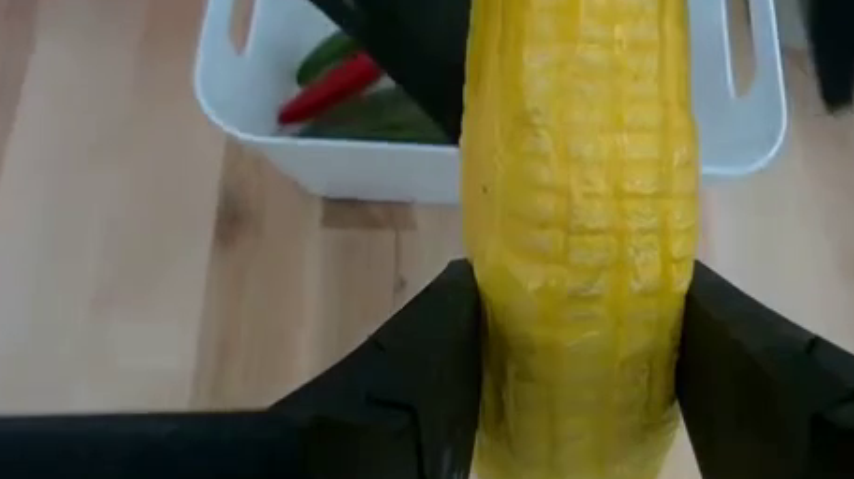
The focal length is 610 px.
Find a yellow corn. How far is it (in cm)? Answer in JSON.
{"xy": [585, 165], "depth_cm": 8.3}
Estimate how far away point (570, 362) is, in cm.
8.7
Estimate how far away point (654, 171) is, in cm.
8.4
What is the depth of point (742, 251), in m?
0.280
